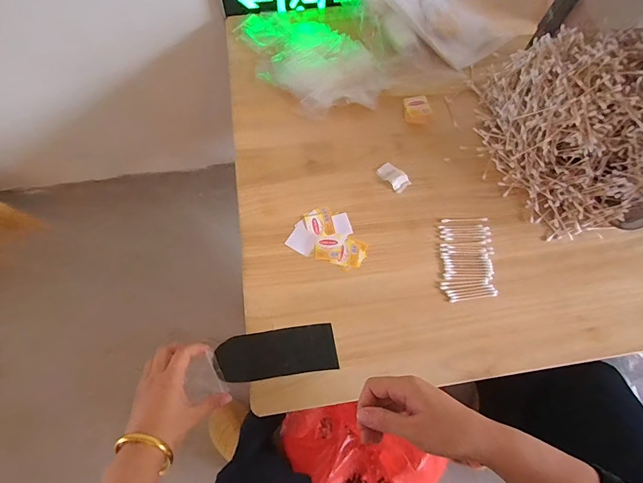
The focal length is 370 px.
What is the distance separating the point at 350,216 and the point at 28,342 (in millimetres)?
1042

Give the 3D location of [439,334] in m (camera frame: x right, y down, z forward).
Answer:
(0.167, 0.131, 0.519)

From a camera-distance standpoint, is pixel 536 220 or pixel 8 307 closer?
pixel 536 220

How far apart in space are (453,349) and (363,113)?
427mm

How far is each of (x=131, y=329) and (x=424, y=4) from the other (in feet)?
3.57

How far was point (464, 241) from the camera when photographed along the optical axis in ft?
1.88

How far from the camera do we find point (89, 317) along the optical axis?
107.3 cm

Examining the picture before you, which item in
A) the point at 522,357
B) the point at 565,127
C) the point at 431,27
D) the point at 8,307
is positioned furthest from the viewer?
the point at 8,307

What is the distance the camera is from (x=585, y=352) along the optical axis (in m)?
0.51

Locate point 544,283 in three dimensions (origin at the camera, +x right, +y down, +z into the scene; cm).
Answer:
(33.6, 6.3, 55.1)

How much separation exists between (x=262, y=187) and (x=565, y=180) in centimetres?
49.8

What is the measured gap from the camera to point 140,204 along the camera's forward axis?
1124 millimetres

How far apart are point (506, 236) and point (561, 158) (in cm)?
17.8

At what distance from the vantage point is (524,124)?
1.996 feet

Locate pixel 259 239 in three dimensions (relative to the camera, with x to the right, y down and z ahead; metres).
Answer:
(-0.098, -0.004, 0.576)

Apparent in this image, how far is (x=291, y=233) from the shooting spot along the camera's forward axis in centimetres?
58.1

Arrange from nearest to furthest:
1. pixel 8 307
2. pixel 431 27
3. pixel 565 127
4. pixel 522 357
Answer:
pixel 522 357, pixel 565 127, pixel 431 27, pixel 8 307

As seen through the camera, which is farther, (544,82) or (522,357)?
(544,82)

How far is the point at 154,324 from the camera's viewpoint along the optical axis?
3.378 ft

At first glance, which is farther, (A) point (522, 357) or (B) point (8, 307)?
(B) point (8, 307)

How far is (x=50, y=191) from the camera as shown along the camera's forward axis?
1220mm

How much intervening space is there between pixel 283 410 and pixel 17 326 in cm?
100.5

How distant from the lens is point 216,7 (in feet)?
2.54
